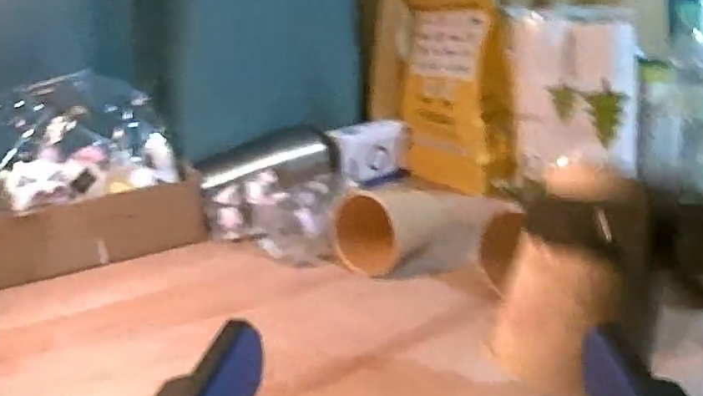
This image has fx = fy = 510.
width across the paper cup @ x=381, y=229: 9.0 cm.
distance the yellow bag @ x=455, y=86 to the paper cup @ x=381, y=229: 24.1 cm.
